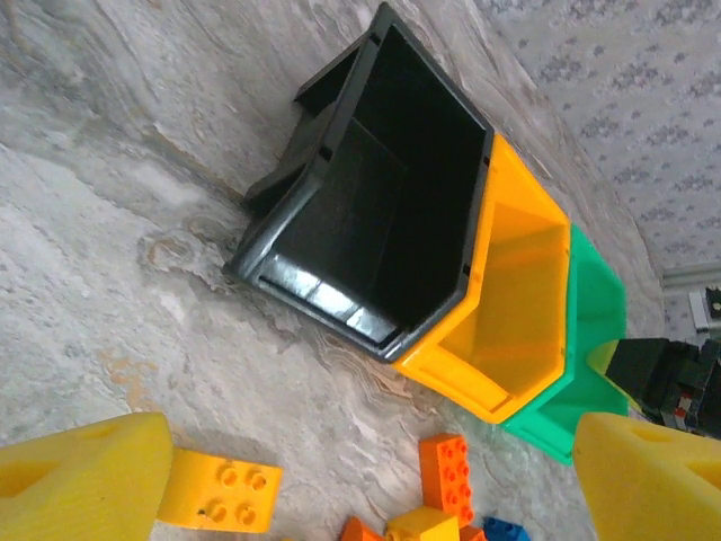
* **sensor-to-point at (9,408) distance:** 180mm
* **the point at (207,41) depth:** 266mm
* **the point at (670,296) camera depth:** 862mm
